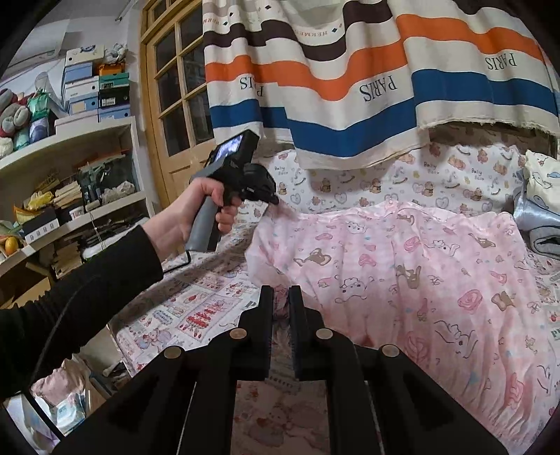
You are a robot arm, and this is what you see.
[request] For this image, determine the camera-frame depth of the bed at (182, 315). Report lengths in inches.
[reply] Approx. 9.1 inches
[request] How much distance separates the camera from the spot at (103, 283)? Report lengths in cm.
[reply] Approx. 18.4 centimetres
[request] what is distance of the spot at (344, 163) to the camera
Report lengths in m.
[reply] Approx. 0.413 metres
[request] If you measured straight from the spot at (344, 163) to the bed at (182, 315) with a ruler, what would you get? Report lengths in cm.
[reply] Approx. 39.5 centimetres
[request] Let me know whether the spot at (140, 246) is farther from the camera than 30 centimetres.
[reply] No
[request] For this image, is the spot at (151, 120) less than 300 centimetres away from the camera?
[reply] Yes
